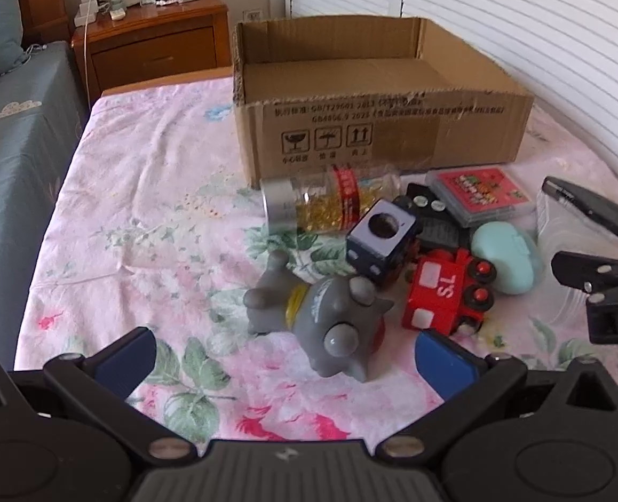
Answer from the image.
Tell me how far into the scene point column 570, row 16 sits, measured from the camera. Roughly is fine.

That's 420 mm.

What's the distance from my viewpoint to point column 408, row 165? Roughly is fine.

Estimated at 317 mm.

What's nearer the camera in this picture, point column 337, row 364 or point column 335, row 152?

Going with point column 337, row 364.

Which is the more distant of point column 276, row 365 and point column 98, row 128?

Point column 98, row 128 is further away.

